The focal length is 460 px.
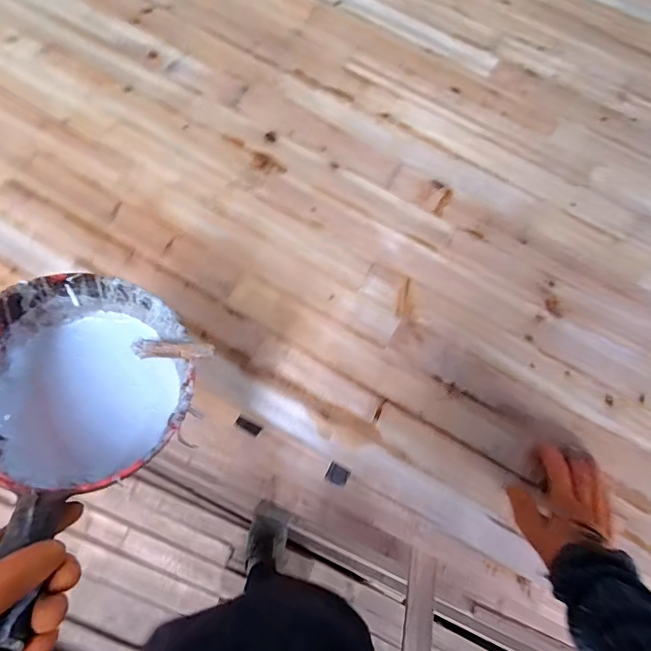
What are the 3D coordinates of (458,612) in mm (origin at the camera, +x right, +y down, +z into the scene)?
(353, 764, 1222)

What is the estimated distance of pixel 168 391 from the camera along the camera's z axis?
1.582 ft

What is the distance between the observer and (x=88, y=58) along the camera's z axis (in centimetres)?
77.6

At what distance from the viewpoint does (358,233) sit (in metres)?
0.700

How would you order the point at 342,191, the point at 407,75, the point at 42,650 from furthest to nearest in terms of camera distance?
the point at 407,75 > the point at 342,191 > the point at 42,650

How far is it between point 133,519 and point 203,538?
18.9 cm

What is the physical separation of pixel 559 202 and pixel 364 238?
1.037 ft

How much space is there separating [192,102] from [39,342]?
48.5 centimetres

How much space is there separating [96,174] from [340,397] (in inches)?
20.10

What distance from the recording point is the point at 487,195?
0.726 meters

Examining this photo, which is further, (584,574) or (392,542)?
(392,542)

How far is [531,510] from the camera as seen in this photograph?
1.848 feet

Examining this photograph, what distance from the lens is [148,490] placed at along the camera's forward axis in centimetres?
122.8

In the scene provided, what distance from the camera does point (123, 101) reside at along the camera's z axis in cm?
75.7

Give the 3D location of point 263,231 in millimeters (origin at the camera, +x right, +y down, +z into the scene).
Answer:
(-93, -141, 691)

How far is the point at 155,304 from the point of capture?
0.469m

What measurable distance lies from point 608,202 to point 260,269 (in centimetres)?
55.9

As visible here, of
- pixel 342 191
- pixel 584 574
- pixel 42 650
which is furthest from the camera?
pixel 342 191

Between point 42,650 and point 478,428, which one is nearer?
point 42,650

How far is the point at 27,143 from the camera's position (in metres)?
0.728

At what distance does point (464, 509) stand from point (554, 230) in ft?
1.440

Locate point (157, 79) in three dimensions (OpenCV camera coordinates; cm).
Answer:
(-28.4, -41.5, 77.5)
